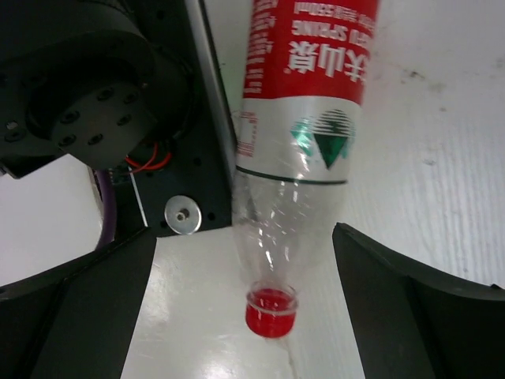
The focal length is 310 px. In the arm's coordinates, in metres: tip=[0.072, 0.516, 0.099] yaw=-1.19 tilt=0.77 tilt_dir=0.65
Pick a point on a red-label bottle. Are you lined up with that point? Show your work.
Red-label bottle: at (308, 103)
Going straight down, the gripper lands at: (258, 218)
Offset right in the picture ~ 0.030 m
Offset up in the picture ~ 0.060 m
Picture right, in the arm's axes = (cos(yaw), sin(yaw)) = (cos(-1.19), sin(-1.19)) = (0.372, -0.928)
Picture up, in the arm's axes = (-sin(yaw), cos(yaw)) = (0.928, 0.372)
Move = offset right * picture right + offset up * picture up = 0.030 * (0.372, -0.928) + 0.060 * (0.928, 0.372) = (0.067, -0.006) m
Target = tip + move = (0.072, 0.516) + (0.067, -0.006) = (0.139, 0.510) m
Distance to move = sqrt(0.067**2 + (-0.006)**2) = 0.067 m
Lined up (within 0.02 m)? 0.067 >= 0.02, so no
